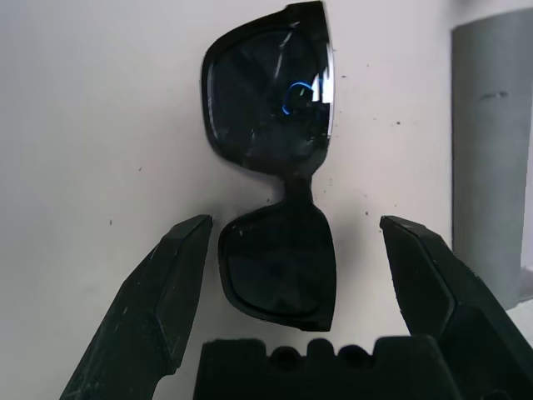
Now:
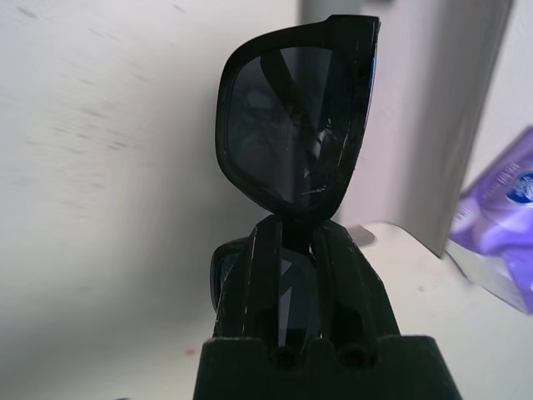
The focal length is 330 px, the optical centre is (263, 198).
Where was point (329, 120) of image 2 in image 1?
moved
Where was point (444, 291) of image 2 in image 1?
out of view
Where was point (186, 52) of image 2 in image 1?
[360, 121]
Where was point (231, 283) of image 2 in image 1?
on the gripper
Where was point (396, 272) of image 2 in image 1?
out of view
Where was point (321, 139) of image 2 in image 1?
moved
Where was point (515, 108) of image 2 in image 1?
out of view
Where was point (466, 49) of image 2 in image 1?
out of view
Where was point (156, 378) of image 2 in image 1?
out of view
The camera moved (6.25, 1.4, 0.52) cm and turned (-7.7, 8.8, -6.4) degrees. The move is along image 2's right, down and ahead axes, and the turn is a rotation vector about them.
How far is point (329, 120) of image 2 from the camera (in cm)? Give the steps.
Same point in image 1: it moved, so can't triangulate
Depth ≈ 11.0 cm
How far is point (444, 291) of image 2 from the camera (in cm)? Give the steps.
Same point in image 1: out of view, so can't triangulate
Depth ≈ 32.6 cm
